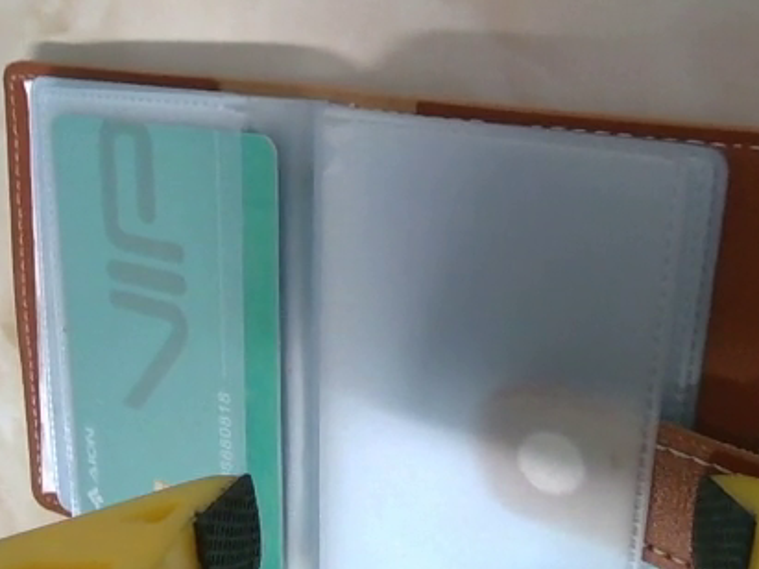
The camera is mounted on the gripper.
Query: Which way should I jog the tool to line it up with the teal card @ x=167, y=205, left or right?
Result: Left.
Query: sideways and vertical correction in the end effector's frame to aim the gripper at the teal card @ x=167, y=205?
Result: 0.055m left, 0.021m up.
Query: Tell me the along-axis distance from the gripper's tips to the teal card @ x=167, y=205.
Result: 0.050m.
